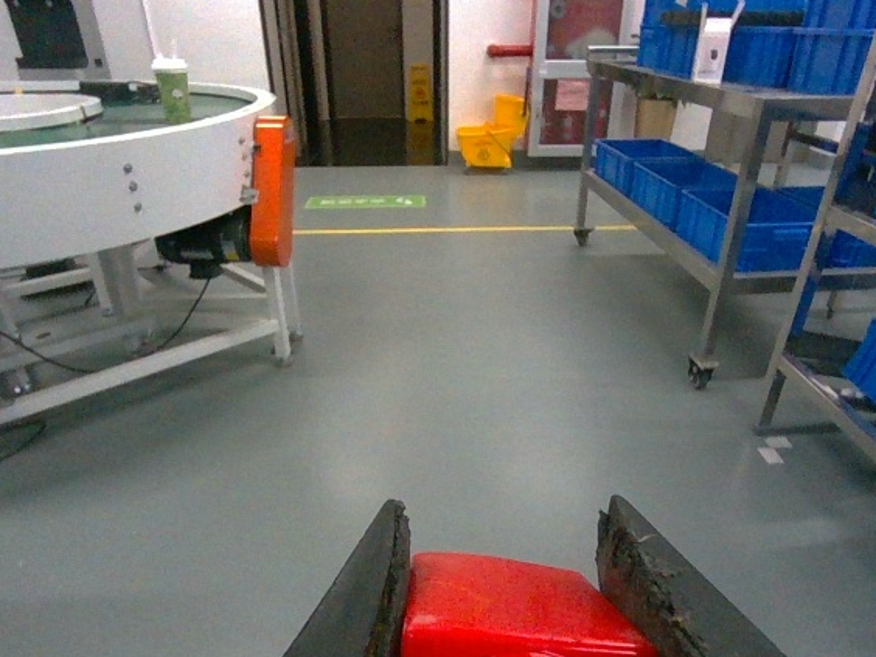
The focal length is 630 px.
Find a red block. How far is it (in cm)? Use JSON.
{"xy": [479, 608], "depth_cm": 8.2}
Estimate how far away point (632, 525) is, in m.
0.09
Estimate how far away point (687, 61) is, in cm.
233.2
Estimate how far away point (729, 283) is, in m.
1.91
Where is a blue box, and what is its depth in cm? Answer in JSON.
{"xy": [704, 225], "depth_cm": 207.0}
